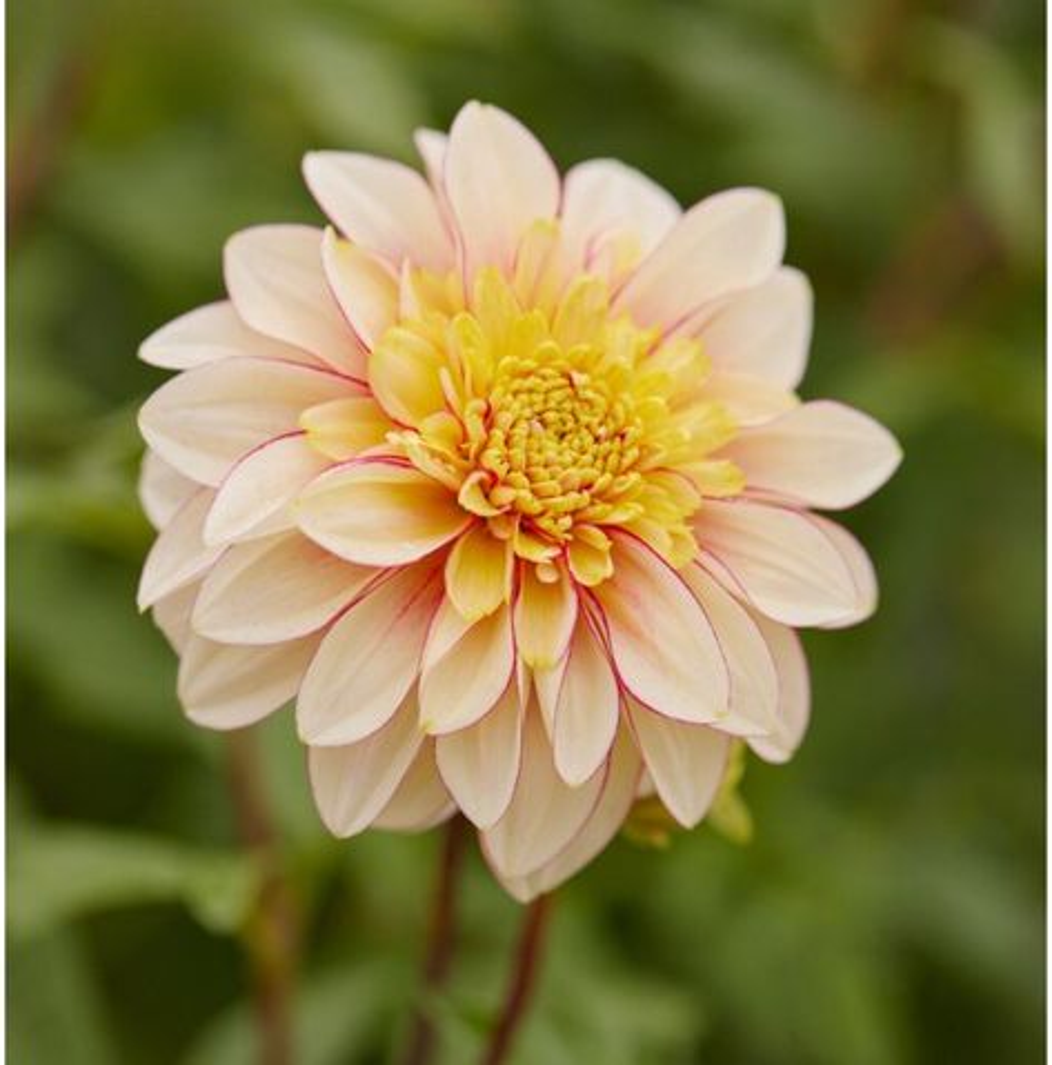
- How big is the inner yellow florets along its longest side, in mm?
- 50 millimeters
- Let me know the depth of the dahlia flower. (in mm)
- 365 millimeters
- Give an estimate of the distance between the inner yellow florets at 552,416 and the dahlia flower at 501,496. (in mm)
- 13 millimeters
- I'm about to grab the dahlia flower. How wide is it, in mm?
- 95 millimeters
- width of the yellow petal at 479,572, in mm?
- 8 millimeters
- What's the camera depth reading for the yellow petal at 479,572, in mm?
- 363 millimeters
